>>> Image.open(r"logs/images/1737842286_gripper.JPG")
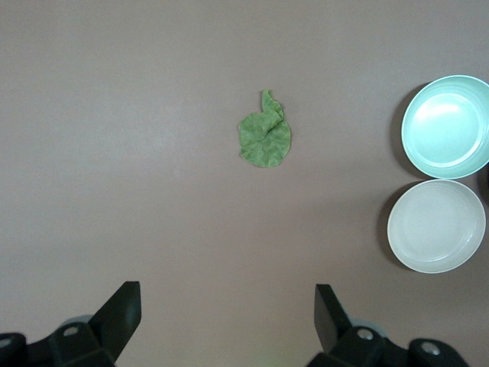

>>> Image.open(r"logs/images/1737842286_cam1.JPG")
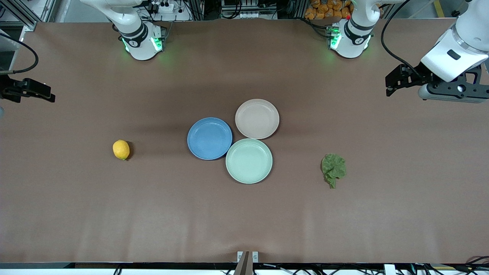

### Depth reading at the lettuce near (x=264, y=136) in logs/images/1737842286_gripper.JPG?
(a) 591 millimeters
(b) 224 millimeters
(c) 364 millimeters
a

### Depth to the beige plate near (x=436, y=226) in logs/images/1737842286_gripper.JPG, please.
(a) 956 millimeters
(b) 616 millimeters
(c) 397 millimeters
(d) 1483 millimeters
b

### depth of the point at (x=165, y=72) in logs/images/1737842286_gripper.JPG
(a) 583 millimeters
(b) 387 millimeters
a

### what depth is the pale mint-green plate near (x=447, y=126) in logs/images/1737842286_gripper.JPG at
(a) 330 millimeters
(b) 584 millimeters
b

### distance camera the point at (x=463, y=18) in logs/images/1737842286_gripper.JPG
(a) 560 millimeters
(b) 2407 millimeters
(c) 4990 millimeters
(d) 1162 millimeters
a

